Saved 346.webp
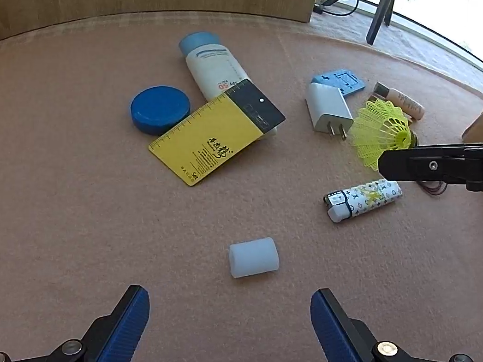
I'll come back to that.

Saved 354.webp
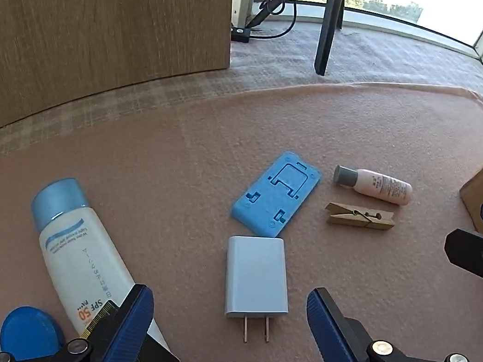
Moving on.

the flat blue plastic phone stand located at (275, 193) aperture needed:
4cm
